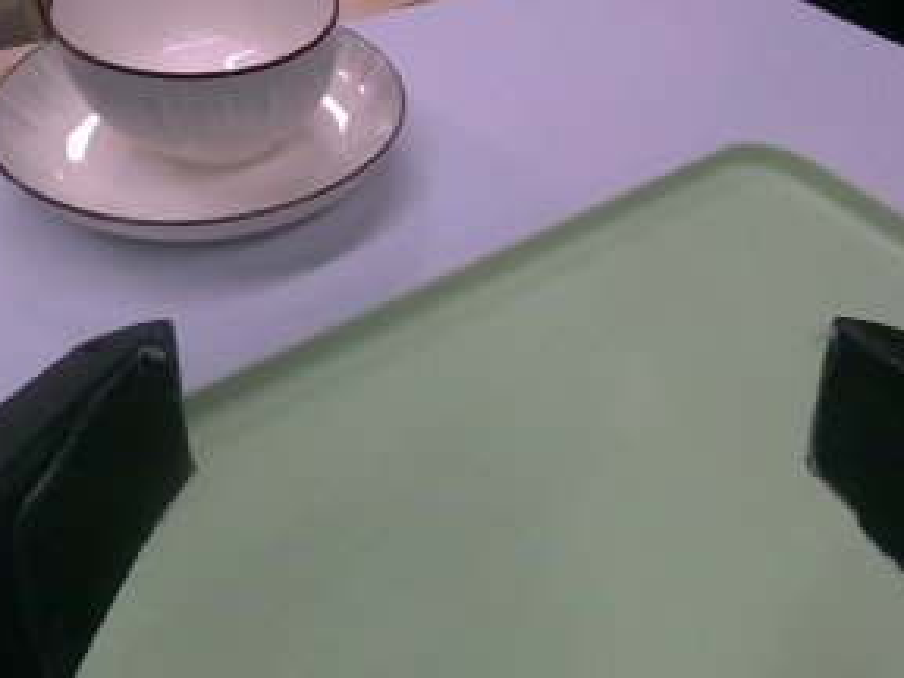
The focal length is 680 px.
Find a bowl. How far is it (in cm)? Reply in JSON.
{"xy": [193, 26], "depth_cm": 31.8}
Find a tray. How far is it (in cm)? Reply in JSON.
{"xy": [503, 494], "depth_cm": 21.2}
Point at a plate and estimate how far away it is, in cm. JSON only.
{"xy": [120, 186], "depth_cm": 29.2}
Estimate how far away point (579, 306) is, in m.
0.270
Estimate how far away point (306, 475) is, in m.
0.209
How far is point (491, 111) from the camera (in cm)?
36.7
